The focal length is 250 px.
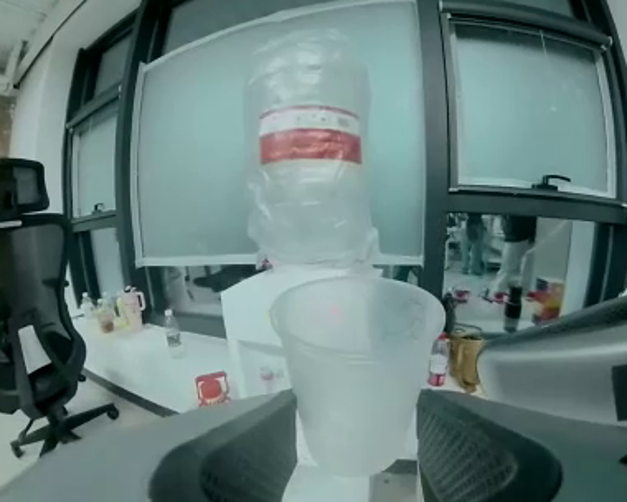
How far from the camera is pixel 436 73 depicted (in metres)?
0.75

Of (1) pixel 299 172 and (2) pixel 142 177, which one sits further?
(2) pixel 142 177

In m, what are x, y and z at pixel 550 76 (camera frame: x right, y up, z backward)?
(0.945, 0.775, -0.650)

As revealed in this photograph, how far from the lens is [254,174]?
0.48 metres

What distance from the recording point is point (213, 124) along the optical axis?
116.6 centimetres

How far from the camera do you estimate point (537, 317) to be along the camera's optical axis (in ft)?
3.38

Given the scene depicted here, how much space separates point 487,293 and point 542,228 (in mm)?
472

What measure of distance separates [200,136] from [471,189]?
4.155 ft

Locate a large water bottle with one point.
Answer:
[309,132]

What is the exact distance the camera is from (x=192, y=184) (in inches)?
49.23

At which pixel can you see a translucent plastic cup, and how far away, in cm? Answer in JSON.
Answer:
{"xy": [357, 367], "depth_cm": 7.1}

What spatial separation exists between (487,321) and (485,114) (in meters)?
1.04

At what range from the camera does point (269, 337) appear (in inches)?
17.99

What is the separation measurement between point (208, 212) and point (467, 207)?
1169 millimetres

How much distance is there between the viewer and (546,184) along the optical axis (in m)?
0.72

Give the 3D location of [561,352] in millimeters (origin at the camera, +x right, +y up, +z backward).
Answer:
(77, -31, -51)

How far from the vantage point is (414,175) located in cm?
88.8

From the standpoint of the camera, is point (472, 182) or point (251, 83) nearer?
point (251, 83)

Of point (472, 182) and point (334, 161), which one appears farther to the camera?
point (472, 182)
